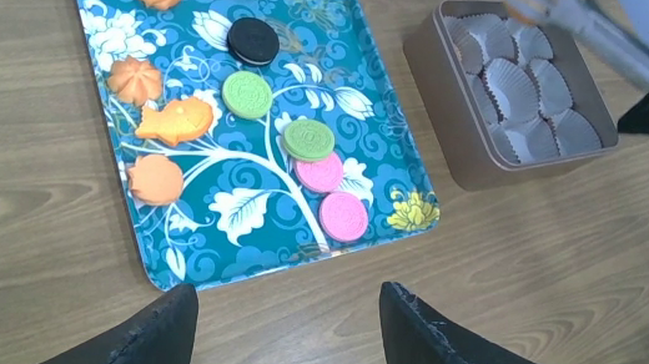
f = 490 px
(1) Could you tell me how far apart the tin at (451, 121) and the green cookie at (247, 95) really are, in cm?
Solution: 20 cm
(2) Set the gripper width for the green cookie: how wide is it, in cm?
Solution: 4 cm
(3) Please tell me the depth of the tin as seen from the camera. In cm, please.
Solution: 47 cm
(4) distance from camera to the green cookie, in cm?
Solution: 42 cm
